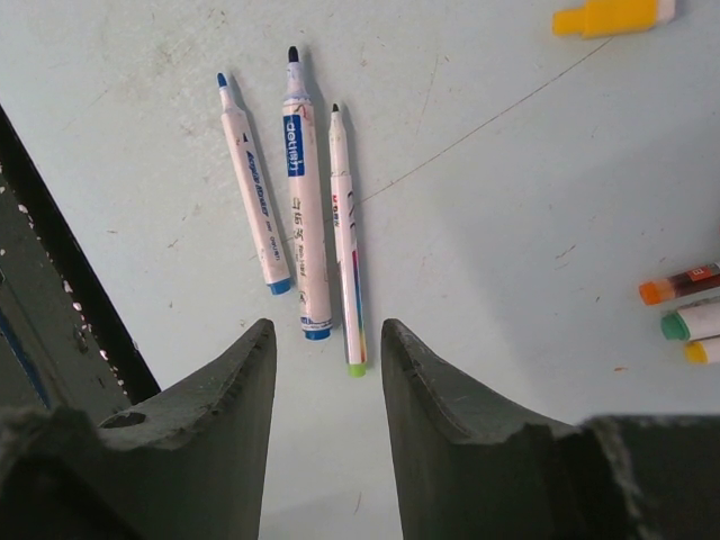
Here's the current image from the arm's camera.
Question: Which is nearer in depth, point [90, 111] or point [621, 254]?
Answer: point [621, 254]

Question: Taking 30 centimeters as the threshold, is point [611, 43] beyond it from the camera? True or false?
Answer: False.

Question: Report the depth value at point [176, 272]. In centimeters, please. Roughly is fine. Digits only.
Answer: 27

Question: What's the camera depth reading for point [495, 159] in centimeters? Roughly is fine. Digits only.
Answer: 22

